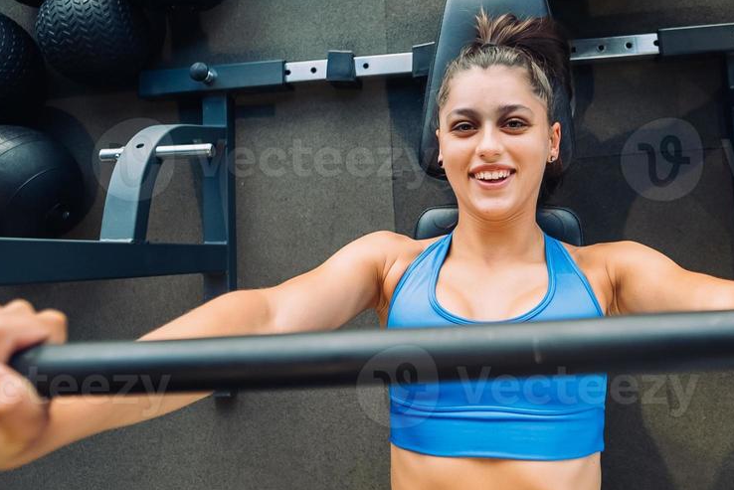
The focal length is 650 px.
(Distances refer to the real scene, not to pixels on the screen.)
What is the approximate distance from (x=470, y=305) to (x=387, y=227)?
0.65 meters

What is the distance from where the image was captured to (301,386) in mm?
682

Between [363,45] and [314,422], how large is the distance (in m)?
1.12

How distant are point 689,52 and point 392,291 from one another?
1059 millimetres

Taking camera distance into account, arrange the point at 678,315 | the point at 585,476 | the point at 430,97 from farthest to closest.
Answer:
the point at 430,97, the point at 585,476, the point at 678,315

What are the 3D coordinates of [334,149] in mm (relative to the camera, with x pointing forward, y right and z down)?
(1983, -87, -294)

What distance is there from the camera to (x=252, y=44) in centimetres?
205

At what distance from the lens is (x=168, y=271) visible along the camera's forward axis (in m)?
1.60

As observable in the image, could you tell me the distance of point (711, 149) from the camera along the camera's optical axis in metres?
1.72

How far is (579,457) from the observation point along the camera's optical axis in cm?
125

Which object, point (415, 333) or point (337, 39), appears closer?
point (415, 333)

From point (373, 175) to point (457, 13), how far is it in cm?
60

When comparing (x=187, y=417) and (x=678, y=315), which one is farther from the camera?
(x=187, y=417)

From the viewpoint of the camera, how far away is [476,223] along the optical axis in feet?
4.47

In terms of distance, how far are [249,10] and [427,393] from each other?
1.37 meters

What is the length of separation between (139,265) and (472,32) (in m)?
0.89

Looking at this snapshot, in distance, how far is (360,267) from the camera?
141 cm

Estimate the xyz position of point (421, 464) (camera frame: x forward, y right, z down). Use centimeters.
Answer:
(131, 11, 43)

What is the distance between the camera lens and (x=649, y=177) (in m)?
1.76

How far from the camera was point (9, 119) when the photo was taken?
80.9 inches

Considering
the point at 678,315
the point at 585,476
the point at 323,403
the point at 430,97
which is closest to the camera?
the point at 678,315

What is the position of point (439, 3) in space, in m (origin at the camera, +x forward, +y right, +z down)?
(1.91, 0.22, -0.74)
